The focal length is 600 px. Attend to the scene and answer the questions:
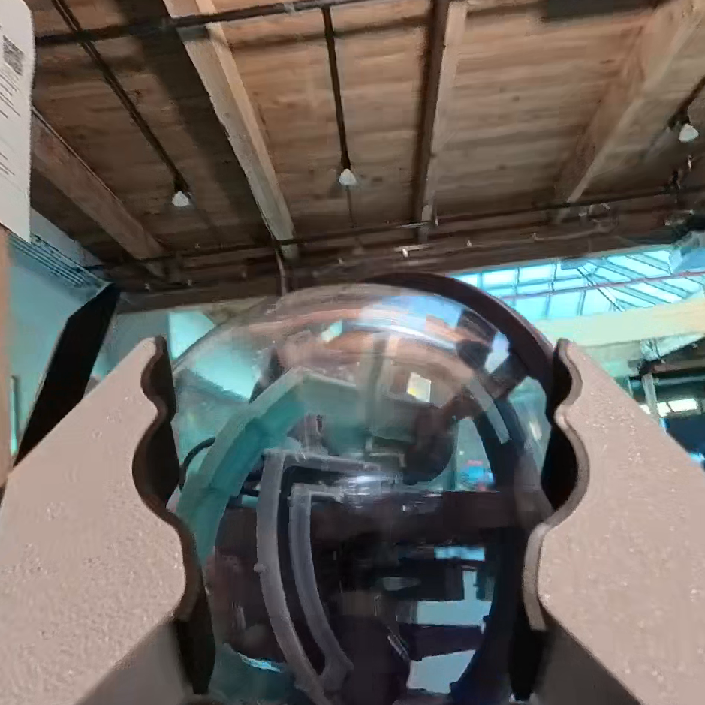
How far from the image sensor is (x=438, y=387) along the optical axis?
0.453ft

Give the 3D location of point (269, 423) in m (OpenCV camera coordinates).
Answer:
(-0.019, 0.017, 0.138)

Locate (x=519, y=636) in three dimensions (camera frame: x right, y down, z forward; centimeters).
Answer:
(2.1, 3.5, 7.2)

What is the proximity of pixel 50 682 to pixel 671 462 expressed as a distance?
0.09 meters

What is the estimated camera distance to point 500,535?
128 millimetres

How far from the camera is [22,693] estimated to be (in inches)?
2.36

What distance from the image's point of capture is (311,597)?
123mm

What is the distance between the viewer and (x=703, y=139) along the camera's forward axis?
5.05 meters

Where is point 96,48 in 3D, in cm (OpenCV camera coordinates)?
(-136.4, -159.9, 337.5)

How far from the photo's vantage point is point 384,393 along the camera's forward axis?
138 millimetres

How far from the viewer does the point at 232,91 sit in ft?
11.15

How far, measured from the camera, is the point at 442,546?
128 millimetres

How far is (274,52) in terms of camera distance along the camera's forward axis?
355.4 cm
